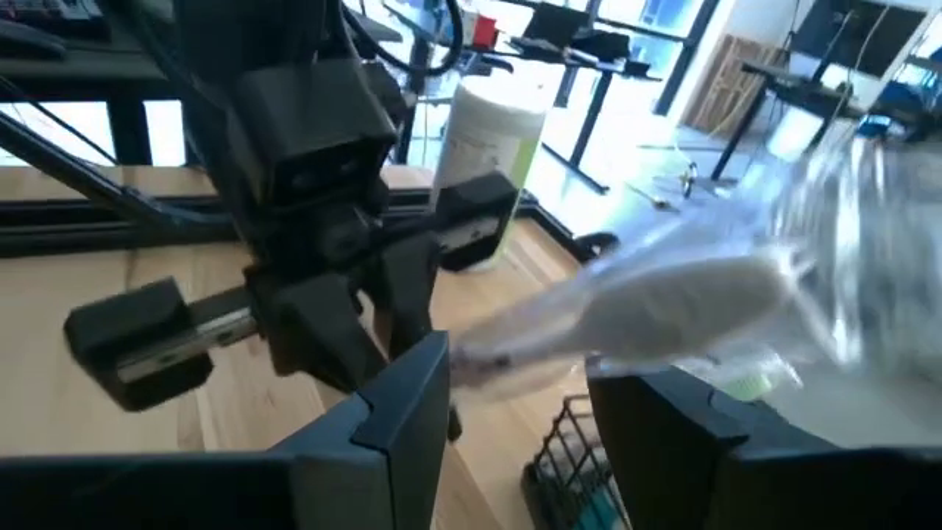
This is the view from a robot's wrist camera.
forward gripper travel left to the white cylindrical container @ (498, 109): 42.0 cm.
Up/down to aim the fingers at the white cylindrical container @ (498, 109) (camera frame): Up.
